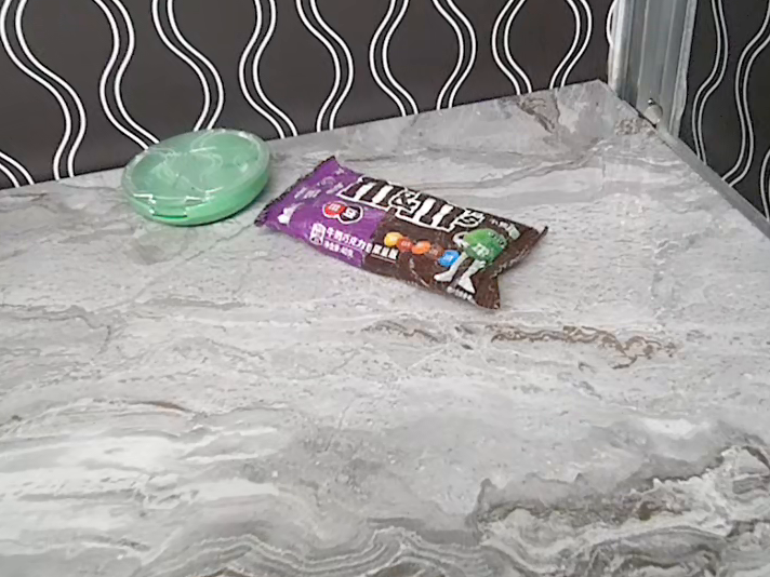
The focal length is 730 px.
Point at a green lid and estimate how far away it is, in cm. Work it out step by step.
Position in the image: (199, 178)
Edges: (122, 190), (268, 166)
Apparent span = sqrt((268 - 122)**2 + (190 - 166)**2) = 148 px
Physical span ~ 7.2 cm
Depth = focal length * physical span / apparent span = 730 * 7.2 / 148 = 35.5 cm
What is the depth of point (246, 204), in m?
0.371
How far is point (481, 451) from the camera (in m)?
0.252
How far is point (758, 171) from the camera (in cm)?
43.7
